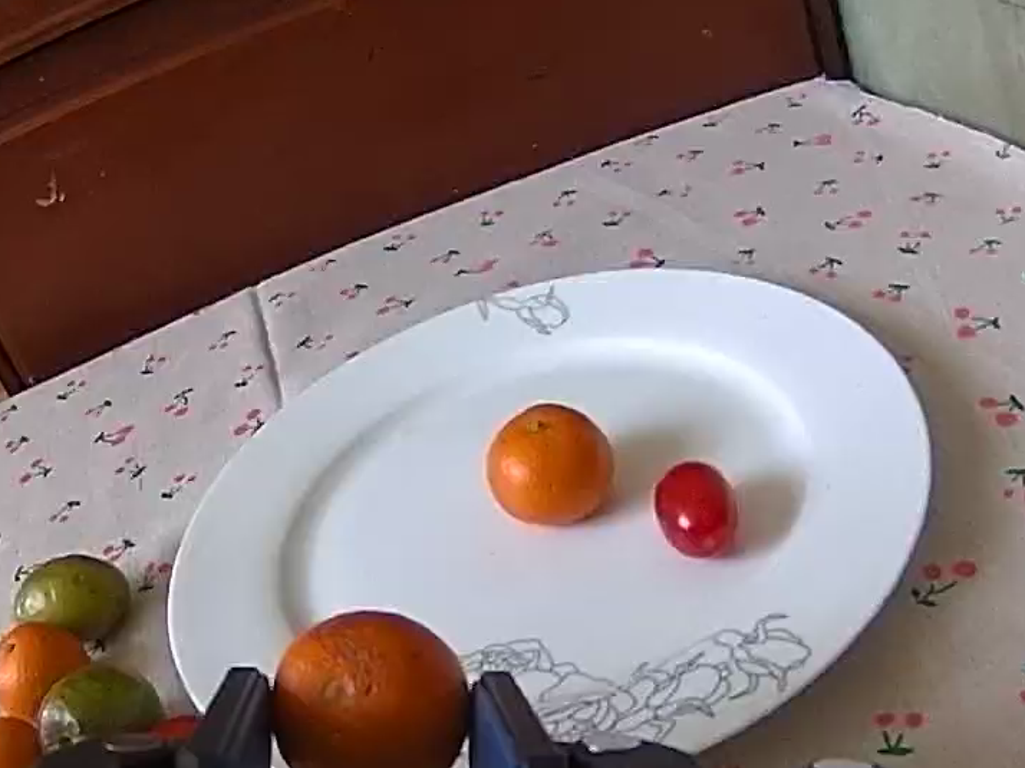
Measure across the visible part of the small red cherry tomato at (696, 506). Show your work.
True size: about 2.3 cm
Edges: (696, 461), (696, 559)
Size in the image = 559 - 461 = 98 px
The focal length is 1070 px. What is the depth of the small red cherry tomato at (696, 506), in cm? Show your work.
Depth = focal length * true size / size in the image = 1070 * 2.3 / 98 = 25.1 cm
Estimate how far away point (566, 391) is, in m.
0.32
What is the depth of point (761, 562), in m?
0.23
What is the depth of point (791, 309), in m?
0.29
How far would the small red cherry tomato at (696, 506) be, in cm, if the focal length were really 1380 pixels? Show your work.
Depth = focal length * true size / size in the image = 1380 * 2.3 / 98 = 32.4 cm
